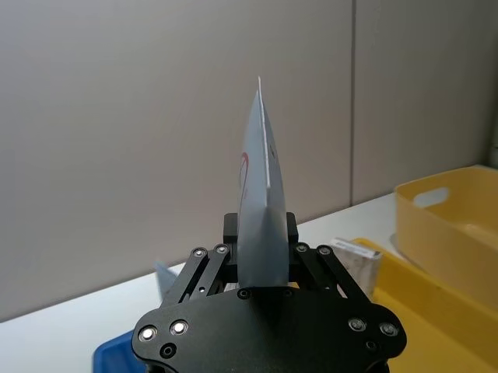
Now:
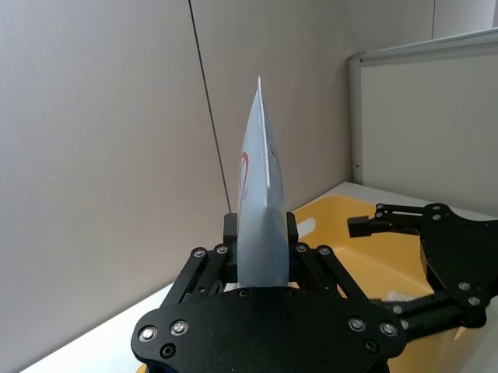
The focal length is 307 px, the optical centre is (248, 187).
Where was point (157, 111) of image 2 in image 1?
[307, 61]
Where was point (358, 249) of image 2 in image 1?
[496, 229]
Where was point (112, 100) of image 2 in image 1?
[272, 47]
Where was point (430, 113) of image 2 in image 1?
out of view
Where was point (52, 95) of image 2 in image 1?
[228, 37]
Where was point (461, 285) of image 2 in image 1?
out of view
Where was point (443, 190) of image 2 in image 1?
out of view
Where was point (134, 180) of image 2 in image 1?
[276, 125]
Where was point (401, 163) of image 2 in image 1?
out of view
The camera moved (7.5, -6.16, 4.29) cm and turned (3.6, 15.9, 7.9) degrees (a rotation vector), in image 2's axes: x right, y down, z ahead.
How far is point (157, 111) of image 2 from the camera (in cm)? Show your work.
Same point in image 1: (307, 61)
Lens distortion: small
With the camera's turn undone = (307, 61) rotated by (-3.6, -15.9, -7.9) degrees = (205, 83)
Disparity in x = 205 - 157 = 48 px
Pixels from centre = 205 - 248 = -43 px
Depth = (focal length * move right - pixels from centre * move ahead) / disparity = (307 * 7.5 - (-43) * 4.29) / 48 = (2302.5 - (-184.47)) / 48 = 2486.97 / 48 = 51.8 cm
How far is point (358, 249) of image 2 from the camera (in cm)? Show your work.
Same point in image 1: (496, 229)
Lens distortion: small
With the camera's turn undone = (496, 229) rotated by (-3.6, -15.9, -7.9) degrees = (384, 217)
Disparity in y = 217 - 249 = -32 px
Pixels from centre = 217 - 187 = 30 px
Depth = (focal length * move down - pixels from centre * move ahead) / disparity = (307 * (-6.16) - 30 * 4.29) / (-32) = (-1891.12 - 128.7) / (-32) = -2019.82 / (-32) = 63.1 cm
